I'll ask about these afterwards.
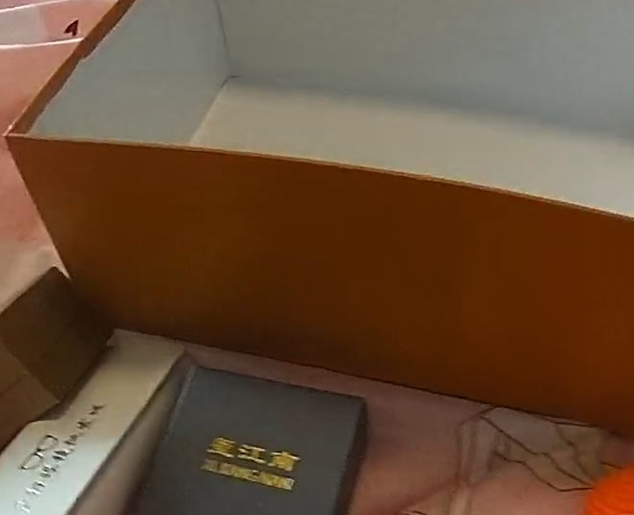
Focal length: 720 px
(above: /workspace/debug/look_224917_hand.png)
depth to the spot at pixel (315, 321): 28.9 centimetres
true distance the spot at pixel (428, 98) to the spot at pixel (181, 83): 15.1 centimetres
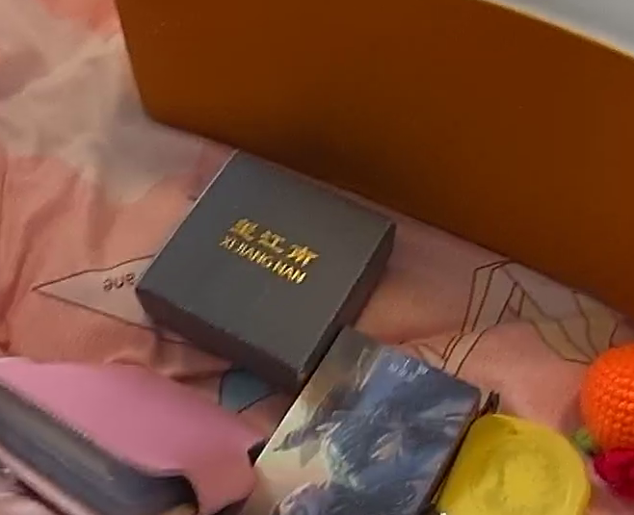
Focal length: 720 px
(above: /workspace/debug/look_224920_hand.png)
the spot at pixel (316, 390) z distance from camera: 25.3 centimetres
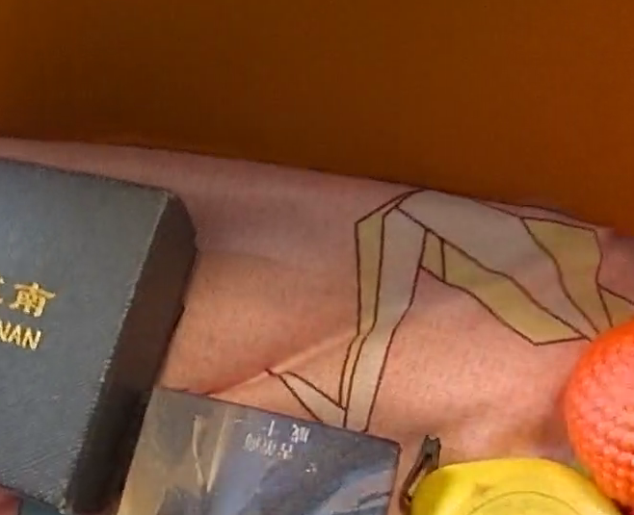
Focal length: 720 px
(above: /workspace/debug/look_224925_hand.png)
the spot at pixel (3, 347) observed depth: 14.6 centimetres
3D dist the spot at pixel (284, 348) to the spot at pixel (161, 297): 3.3 centimetres
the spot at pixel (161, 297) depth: 16.1 centimetres
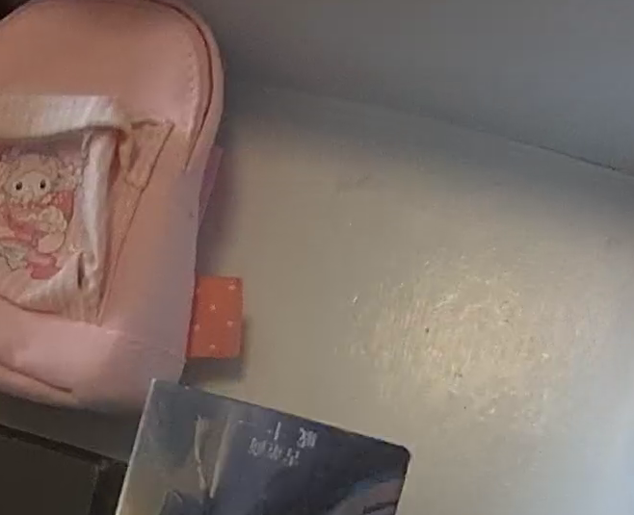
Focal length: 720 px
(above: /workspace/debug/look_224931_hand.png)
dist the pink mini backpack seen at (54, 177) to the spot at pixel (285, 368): 8.5 centimetres
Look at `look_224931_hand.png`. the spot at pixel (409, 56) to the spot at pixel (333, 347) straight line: 8.7 centimetres
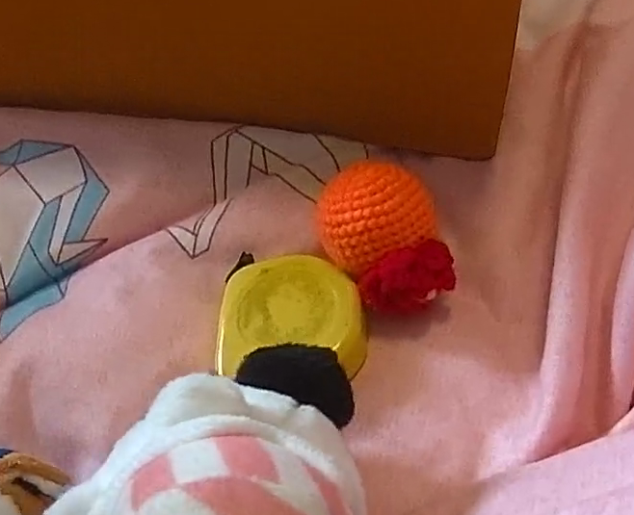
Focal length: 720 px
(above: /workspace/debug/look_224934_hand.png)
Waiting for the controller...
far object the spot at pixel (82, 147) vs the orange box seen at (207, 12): the spot at pixel (82, 147)
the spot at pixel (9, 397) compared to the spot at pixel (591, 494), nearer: the spot at pixel (591, 494)
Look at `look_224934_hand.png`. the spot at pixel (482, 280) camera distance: 26.3 centimetres
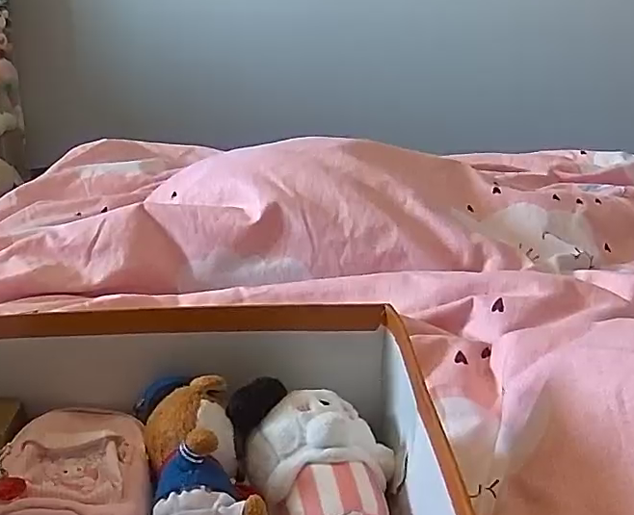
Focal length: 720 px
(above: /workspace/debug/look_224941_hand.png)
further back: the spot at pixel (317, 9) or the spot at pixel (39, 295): the spot at pixel (317, 9)
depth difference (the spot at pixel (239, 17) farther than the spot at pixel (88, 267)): 132.7 centimetres
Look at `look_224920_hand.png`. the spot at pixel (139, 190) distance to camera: 32.6 centimetres
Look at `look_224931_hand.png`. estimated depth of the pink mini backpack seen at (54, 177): 17.4 centimetres
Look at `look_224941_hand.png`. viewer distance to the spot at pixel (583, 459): 35.0 centimetres
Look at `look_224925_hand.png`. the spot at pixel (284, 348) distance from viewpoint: 17.5 centimetres
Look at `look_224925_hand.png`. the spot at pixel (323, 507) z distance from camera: 12.5 centimetres
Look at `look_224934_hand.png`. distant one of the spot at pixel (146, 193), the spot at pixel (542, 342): the spot at pixel (146, 193)
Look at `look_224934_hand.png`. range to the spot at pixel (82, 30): 27.2 centimetres
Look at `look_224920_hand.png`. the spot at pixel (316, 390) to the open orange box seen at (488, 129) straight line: 11.3 centimetres
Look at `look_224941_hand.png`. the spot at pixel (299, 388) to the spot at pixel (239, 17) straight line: 181.2 centimetres
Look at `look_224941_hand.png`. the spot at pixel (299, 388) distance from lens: 44.0 centimetres
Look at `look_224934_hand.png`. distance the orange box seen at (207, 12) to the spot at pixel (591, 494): 20.2 centimetres
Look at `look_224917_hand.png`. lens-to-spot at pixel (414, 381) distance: 30.1 centimetres
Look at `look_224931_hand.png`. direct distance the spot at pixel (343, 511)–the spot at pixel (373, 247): 10.4 centimetres
